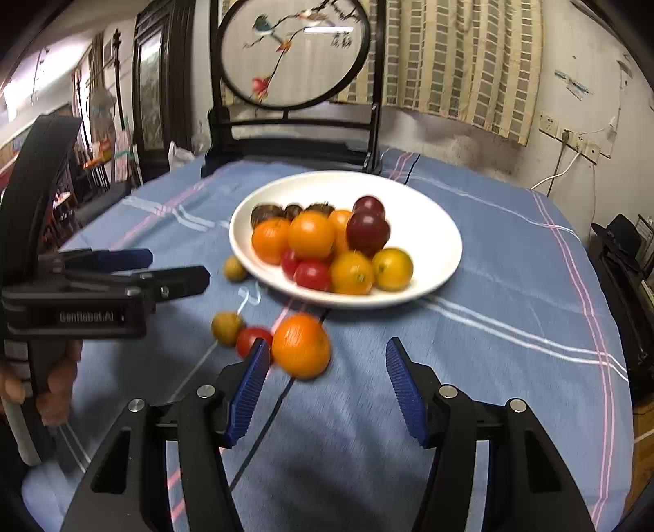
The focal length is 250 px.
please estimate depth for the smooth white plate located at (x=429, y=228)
around 28.7 cm

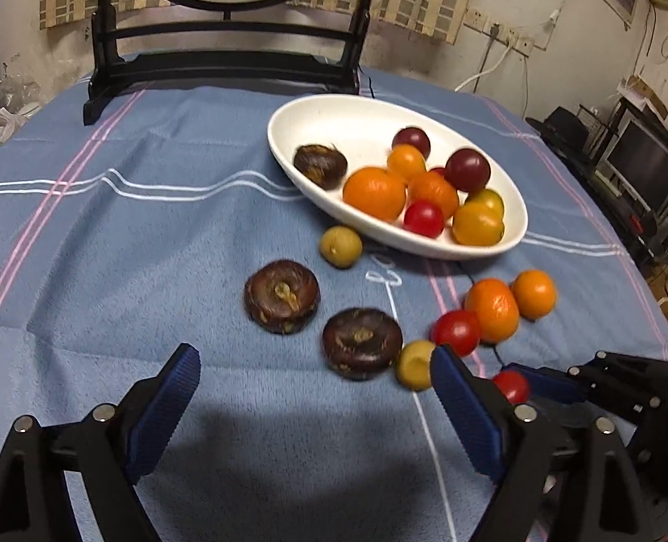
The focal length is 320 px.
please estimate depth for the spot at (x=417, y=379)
around 15.3 cm

